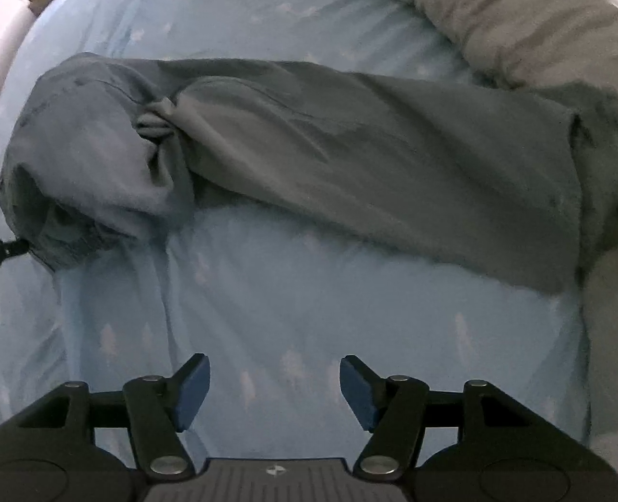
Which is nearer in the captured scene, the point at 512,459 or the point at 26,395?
the point at 512,459

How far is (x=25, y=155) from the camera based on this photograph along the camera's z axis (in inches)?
9.15

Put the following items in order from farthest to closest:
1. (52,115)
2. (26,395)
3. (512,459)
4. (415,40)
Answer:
(415,40) → (26,395) → (52,115) → (512,459)

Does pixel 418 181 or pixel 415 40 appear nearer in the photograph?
pixel 418 181

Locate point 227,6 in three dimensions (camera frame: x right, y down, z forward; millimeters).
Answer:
(-129, -426, 497)

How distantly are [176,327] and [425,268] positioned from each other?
0.884ft

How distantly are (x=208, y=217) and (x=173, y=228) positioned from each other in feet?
0.137

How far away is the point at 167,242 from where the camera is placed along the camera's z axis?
1.241 ft

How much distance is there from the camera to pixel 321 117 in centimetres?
37.7

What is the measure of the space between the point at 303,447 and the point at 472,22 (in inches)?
20.92

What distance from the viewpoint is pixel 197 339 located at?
0.348 metres

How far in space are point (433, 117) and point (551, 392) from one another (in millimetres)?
334

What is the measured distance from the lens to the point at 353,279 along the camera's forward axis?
358 mm

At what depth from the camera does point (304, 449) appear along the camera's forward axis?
12.34 inches

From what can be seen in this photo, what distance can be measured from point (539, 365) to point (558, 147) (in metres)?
0.229

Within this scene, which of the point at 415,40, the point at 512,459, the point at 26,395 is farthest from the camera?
the point at 415,40

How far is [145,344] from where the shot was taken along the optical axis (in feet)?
1.142

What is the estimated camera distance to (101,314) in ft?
1.177

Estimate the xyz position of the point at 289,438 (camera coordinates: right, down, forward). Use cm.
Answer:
(-1.7, 18.5, 31.7)

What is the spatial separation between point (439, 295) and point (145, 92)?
39.7 cm

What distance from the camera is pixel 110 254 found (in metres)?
0.378

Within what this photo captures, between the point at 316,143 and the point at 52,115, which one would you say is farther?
the point at 316,143

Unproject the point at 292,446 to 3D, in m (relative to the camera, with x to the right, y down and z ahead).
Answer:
(-0.014, 0.193, 0.315)
